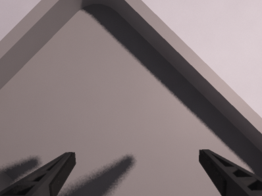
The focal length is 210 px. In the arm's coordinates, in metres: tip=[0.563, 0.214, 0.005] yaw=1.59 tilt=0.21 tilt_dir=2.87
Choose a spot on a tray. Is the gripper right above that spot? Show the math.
Tray: at (117, 129)
Going straight down, the gripper lands at: (132, 141)
Error right in the image ≈ -0.011 m
Error up in the image ≈ 0.009 m
Image right, in the arm's axes = (cos(yaw), sin(yaw)) = (cos(1.59), sin(1.59)) = (-0.019, 1.000)
Image up, in the arm's axes = (-sin(yaw), cos(yaw)) = (-1.000, -0.019)
Move = error right · image right + error up · image up = -0.011 · (-0.019, 1.000) + 0.009 · (-1.000, -0.019) = (-0.009, -0.011) m
Goal = tip + move = (0.563, 0.214) + (-0.009, -0.011) = (0.554, 0.203) m
Length of the move = √((-0.009)² + (-0.011)²) = 0.014 m
Lined up (within 0.02 m)? 0.014 < 0.02, so yes
